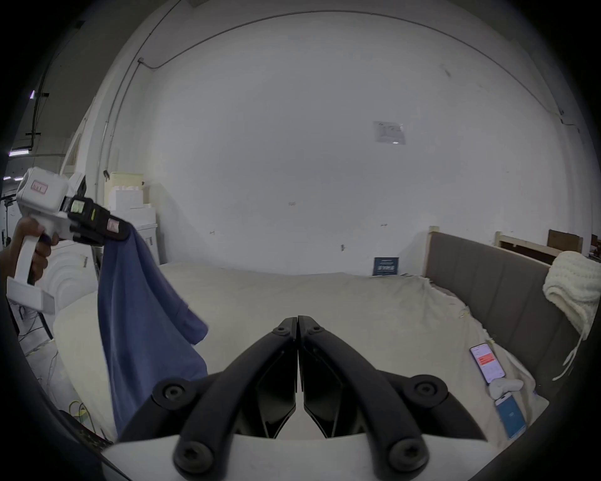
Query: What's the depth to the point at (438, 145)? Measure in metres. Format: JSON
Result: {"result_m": 0.904}
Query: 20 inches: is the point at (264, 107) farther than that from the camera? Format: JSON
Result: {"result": true}
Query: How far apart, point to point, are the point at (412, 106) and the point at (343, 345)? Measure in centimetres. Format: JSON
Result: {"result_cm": 154.2}
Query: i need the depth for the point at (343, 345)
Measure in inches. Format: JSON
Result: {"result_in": 2.8}
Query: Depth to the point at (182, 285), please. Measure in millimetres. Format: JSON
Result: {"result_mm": 865}
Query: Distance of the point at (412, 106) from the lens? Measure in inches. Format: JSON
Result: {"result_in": 34.7}
